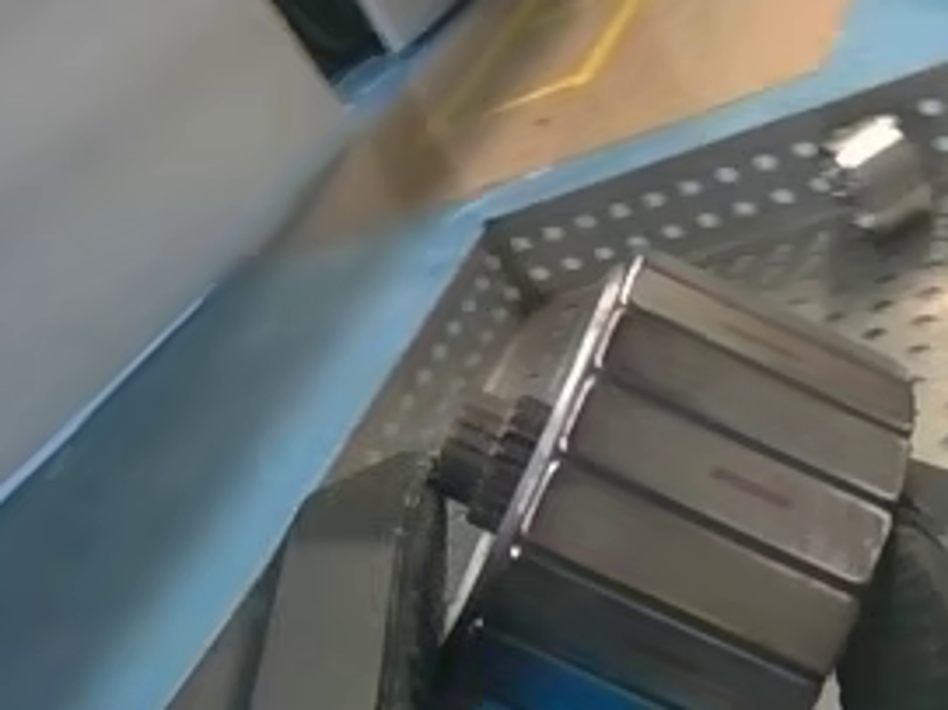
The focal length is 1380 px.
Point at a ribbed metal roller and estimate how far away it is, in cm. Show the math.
Pixel: (687, 505)
Edge pixels: (454, 441), (852, 622)
Size in the image = √((852 − 454)² + (622 − 441)²) = 437 px
Actual size ≈ 2.8 cm
Distance from the camera = focal length × actual size / size in the image = 1380 × 2.8 / 437 = 8.8 cm
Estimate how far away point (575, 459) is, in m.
0.084
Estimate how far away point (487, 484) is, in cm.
8.9
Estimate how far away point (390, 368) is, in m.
0.473
